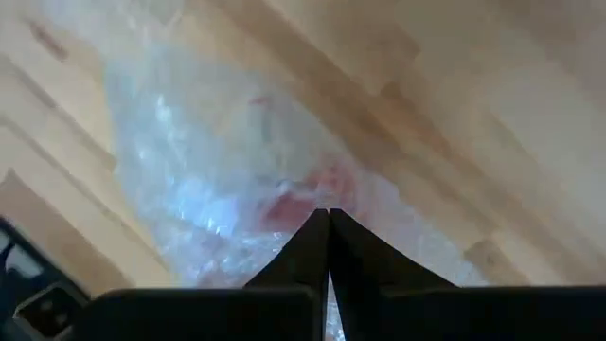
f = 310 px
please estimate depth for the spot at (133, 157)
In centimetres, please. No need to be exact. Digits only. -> 26
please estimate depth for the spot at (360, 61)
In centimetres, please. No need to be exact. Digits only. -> 21
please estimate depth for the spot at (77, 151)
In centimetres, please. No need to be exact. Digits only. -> 27
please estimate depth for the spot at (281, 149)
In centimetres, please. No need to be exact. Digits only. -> 23
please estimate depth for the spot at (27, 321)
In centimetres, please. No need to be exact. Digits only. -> 26
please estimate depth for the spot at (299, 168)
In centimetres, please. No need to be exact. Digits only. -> 23
